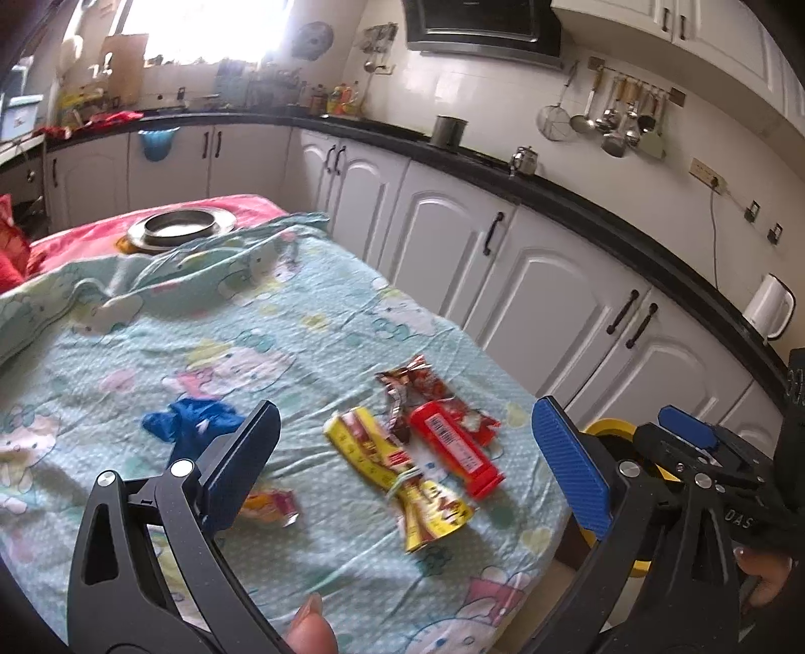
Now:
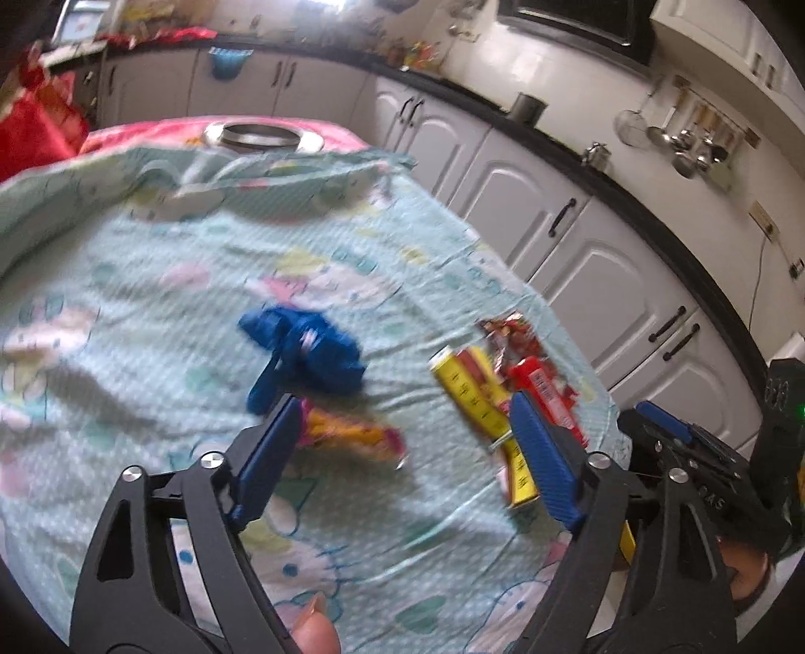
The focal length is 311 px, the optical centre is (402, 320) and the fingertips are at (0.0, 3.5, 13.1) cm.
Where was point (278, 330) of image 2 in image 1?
[175, 424]
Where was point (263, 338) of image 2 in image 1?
[162, 433]
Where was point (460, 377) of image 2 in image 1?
[346, 438]
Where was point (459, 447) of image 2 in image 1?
[355, 502]
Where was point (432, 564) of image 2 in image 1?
[335, 607]
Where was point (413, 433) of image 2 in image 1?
[307, 494]
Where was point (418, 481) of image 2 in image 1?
[313, 536]
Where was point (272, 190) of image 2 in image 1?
[181, 286]
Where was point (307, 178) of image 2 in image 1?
[212, 266]
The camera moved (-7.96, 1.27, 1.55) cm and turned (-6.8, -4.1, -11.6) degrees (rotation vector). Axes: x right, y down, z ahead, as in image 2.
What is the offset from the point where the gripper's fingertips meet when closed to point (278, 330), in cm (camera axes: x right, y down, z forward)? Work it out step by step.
Same point in image 1: (175, 424)
Lens distortion: too large to triangulate
Depth by eye ≈ 15.2 cm
Right of the camera ≈ -6.4 cm
Down from the camera ≈ 0.5 cm
From the fingertips = (right, down, depth) - fingertips = (-6.4, 0.5, 15.2) - (0.0, 3.5, 13.1) = (-6.4, -3.0, 2.1) cm
Would closing now pinch that exact spot? no
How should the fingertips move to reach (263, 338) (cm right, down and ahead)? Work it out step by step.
Same point in image 1: (162, 433)
Lens distortion: too large to triangulate
Depth by eye ≈ 14.0 cm
Right of the camera ≈ -6.7 cm
Down from the camera ≈ 0.9 cm
From the fingertips = (right, down, depth) - fingertips = (-6.7, 0.9, 14.0) - (0.0, 3.5, 13.1) = (-6.7, -2.6, 0.9) cm
Would closing now pinch that exact spot? no
